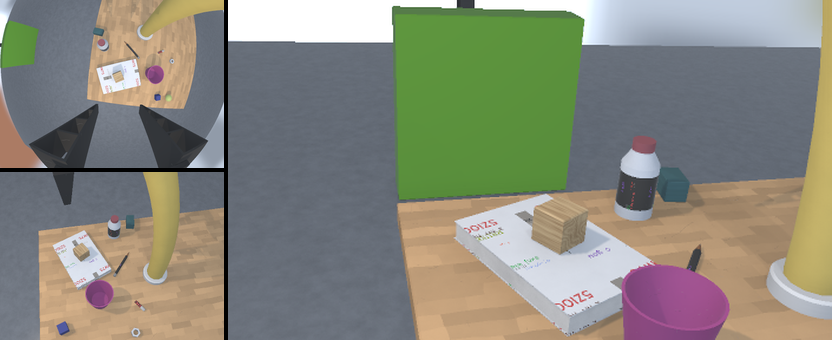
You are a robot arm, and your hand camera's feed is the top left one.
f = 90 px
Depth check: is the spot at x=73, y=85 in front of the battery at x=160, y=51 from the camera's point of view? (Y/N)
N
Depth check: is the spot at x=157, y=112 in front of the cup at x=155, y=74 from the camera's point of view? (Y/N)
N
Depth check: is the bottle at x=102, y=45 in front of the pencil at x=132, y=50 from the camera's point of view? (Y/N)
Y
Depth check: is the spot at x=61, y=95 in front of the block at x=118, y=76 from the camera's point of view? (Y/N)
N
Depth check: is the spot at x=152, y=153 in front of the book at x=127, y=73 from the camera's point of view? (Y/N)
N
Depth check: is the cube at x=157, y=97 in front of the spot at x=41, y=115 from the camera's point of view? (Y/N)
Y
